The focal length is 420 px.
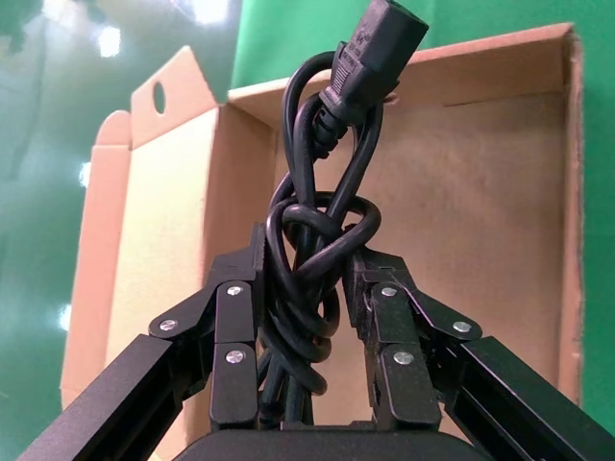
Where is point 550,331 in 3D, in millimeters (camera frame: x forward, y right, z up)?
(204, 114, -48)

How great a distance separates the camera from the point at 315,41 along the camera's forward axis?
29.6cm

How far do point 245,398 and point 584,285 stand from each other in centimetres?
18.5

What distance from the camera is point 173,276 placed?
0.991ft

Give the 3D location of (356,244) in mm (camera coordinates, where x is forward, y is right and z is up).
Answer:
(144, 16, -5)

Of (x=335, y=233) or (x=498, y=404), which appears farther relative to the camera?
(x=335, y=233)

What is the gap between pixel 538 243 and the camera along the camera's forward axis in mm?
210

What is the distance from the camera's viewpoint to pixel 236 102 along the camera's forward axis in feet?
0.900

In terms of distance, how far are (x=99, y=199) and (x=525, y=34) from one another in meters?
0.361

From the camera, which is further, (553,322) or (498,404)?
(553,322)

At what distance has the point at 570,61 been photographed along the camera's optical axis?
189 millimetres

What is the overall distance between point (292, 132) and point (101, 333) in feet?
1.001

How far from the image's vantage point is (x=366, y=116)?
14.6cm

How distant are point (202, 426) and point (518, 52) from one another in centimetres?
25.9

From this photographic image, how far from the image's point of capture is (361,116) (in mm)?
144

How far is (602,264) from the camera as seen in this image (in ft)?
0.658

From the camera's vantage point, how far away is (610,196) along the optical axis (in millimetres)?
202

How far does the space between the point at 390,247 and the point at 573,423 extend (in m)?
0.163

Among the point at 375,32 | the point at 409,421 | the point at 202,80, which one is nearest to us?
the point at 409,421

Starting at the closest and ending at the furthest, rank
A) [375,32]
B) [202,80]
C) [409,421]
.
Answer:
[409,421] < [375,32] < [202,80]

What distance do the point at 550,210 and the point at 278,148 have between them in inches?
6.81

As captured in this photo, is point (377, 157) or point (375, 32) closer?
point (375, 32)

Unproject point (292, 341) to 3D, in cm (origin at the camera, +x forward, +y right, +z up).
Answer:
(14.4, -0.5, -3.8)
